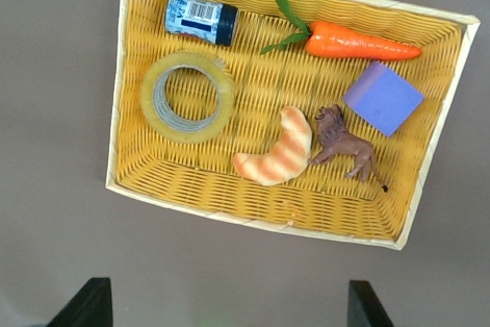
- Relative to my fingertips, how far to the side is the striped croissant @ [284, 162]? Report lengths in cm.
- Roughly 4 centimetres to the right for the striped croissant @ [284, 162].
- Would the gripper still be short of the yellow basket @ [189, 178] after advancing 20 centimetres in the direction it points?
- yes
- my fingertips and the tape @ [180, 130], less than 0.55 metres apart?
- yes
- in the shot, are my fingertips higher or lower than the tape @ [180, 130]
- In the shot, the fingertips appear lower than the tape @ [180, 130].
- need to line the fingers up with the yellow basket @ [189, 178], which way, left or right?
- Left, I think.
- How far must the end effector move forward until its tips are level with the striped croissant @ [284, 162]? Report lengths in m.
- Roughly 0.35 metres.
